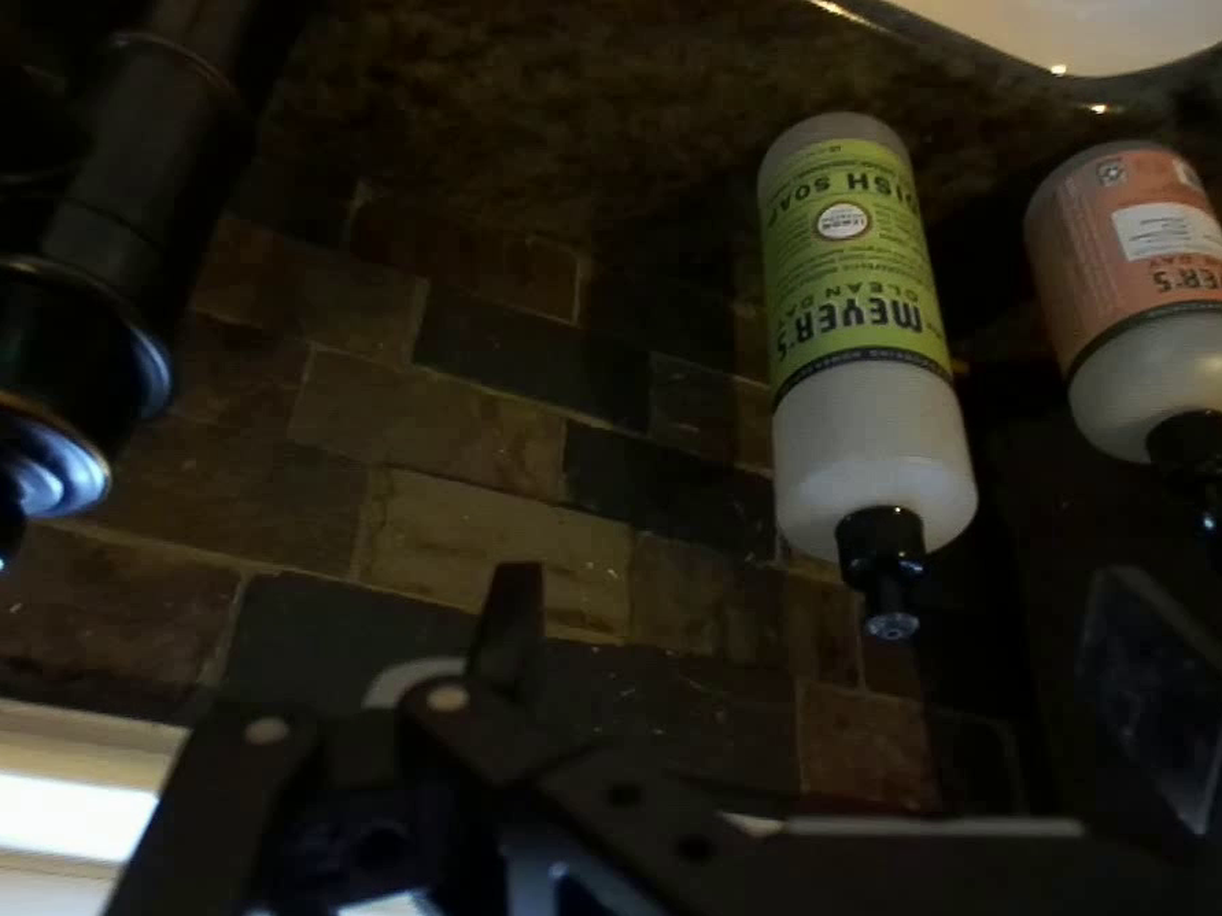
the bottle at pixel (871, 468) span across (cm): 5.8
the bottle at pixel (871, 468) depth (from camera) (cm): 30.3
